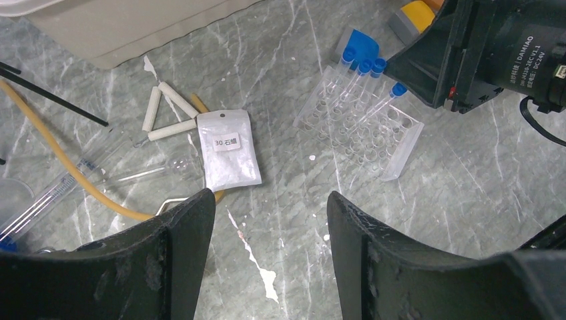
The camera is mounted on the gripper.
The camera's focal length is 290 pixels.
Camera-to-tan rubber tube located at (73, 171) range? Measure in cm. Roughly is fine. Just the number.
29

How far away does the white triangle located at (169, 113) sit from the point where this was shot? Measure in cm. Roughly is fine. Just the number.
34

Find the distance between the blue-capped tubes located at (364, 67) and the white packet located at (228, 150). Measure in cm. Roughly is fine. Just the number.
17

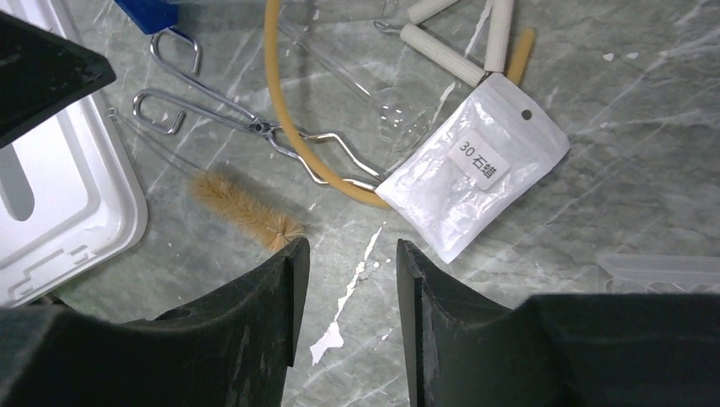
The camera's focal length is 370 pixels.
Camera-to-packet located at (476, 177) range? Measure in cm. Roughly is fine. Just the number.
20

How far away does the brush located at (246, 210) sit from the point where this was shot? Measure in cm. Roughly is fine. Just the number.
25

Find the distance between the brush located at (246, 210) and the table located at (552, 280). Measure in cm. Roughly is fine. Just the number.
20

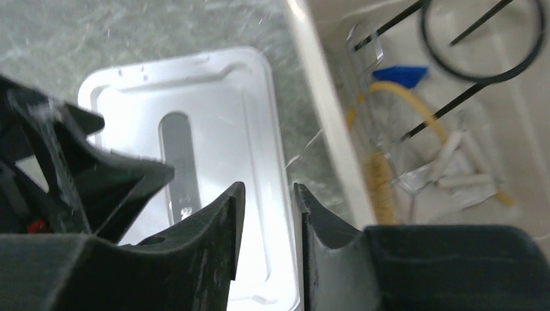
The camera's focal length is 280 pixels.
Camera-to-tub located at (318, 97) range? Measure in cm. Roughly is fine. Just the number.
17

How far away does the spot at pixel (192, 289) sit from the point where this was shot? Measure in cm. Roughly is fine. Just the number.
6

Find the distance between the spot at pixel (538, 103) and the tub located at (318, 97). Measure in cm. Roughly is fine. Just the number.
22

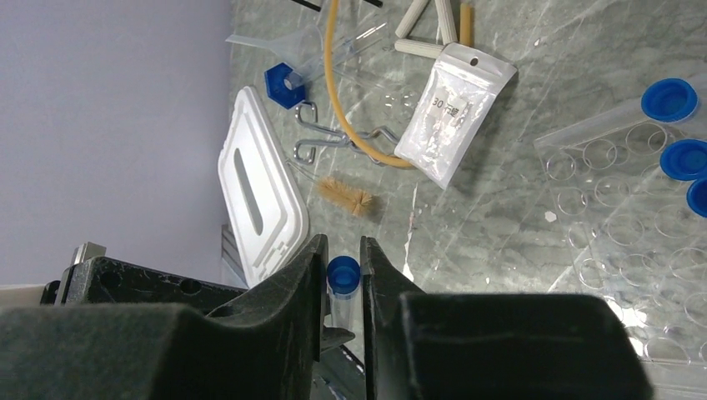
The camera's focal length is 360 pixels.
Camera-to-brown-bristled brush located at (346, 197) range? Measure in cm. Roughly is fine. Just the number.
37

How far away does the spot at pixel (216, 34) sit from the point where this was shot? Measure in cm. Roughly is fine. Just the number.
66

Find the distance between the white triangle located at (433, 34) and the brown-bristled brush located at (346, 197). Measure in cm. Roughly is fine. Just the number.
17

